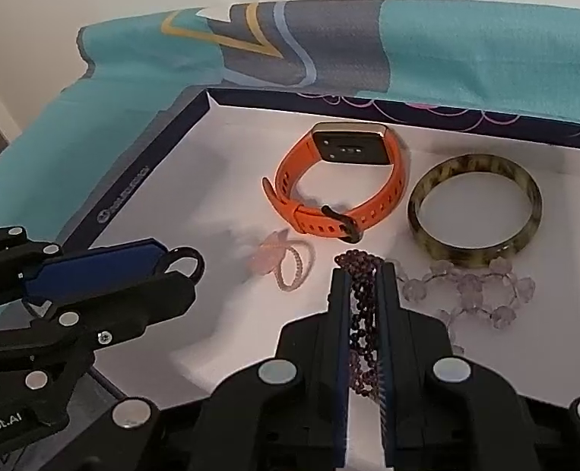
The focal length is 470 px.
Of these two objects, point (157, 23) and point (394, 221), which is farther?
point (157, 23)

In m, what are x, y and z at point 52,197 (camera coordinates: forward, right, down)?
(0.351, -0.198, -0.024)

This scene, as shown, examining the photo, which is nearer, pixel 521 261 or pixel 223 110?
pixel 521 261

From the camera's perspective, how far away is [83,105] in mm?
453

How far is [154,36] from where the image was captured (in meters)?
0.43

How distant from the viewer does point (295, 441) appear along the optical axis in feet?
0.24

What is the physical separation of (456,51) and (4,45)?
981mm

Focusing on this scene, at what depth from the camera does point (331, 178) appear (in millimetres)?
248

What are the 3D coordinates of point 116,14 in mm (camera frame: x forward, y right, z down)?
(483, -216, -251)

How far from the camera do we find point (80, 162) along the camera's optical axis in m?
0.37

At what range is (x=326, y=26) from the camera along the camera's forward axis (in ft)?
1.00

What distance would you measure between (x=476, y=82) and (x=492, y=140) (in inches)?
3.07

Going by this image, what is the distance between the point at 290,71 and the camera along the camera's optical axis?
1.186ft

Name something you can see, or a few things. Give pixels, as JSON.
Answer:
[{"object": "purple beaded bracelet", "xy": [366, 318]}]

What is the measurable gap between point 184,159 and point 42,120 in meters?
0.29

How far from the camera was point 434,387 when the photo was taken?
0.08m

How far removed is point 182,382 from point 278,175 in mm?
114

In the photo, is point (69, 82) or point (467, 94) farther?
point (69, 82)
